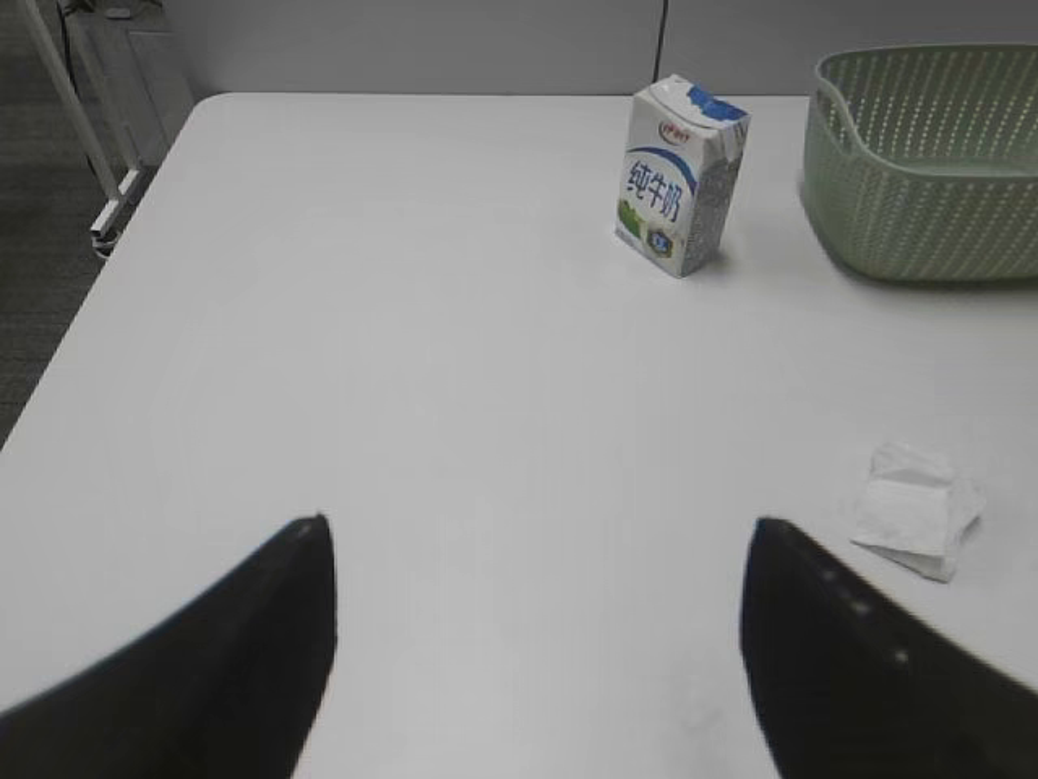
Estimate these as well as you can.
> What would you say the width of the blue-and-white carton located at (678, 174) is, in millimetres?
Around 71 mm.
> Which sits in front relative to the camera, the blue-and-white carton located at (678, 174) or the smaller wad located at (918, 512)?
The smaller wad.
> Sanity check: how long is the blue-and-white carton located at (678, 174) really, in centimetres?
Around 11.2 cm.
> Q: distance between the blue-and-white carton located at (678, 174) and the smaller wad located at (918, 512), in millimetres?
Around 228 mm.
